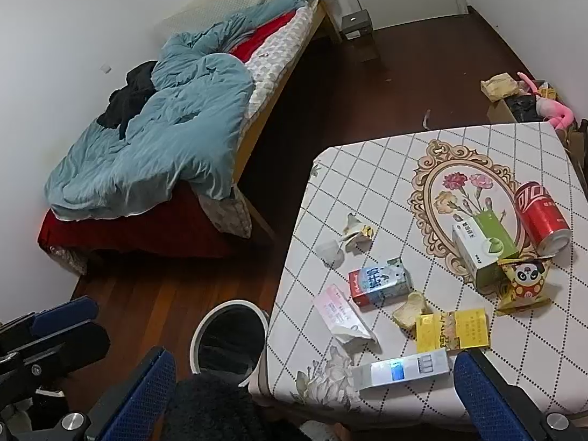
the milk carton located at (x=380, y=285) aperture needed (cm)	6.5
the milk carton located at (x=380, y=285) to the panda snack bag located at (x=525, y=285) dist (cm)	21.2
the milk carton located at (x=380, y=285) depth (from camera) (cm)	48.6
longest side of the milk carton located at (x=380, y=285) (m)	0.093
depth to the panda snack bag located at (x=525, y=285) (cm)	37.1
